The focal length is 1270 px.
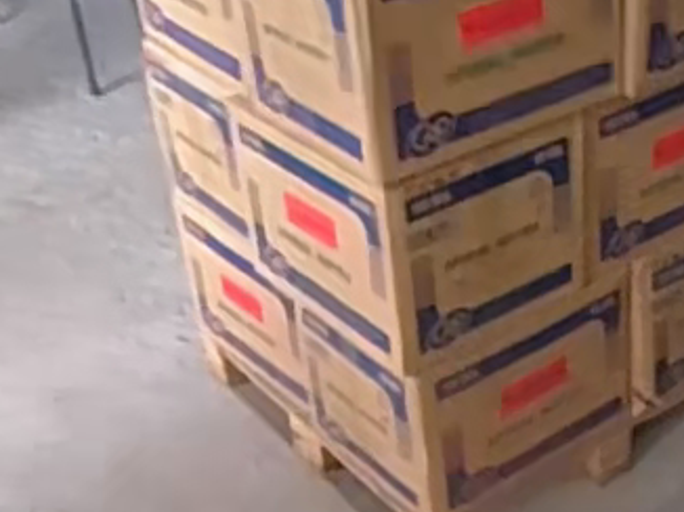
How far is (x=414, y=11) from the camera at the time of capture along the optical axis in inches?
61.99

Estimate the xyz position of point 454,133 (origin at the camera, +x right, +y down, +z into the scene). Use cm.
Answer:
(15.0, -16.4, 170.0)

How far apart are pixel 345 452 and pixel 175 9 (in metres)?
0.801

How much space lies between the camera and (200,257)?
247.0 centimetres

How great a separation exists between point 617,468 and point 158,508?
2.668 ft

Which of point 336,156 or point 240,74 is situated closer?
point 336,156

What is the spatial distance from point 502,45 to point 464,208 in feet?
0.773

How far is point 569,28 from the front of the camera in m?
1.743

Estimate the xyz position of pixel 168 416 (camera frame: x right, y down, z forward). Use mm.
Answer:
(-348, 325, 2611)

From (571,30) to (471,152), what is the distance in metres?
0.222

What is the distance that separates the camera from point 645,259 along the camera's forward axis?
2.029 meters

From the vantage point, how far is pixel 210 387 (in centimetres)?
265.1

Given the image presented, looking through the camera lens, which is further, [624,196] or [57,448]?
[57,448]

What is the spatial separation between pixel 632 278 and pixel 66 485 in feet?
3.825

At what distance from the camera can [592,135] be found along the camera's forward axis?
1.845 metres

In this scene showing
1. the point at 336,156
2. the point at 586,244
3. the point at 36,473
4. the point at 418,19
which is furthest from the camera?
the point at 36,473

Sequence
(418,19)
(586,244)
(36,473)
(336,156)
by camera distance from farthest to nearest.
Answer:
(36,473) → (586,244) → (336,156) → (418,19)

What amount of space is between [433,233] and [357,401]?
396mm

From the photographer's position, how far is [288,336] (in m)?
2.225

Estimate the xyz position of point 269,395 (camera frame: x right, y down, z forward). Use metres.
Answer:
(-0.135, 0.262, 2.406)

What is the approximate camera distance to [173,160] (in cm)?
239.2

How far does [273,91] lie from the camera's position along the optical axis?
6.130 feet
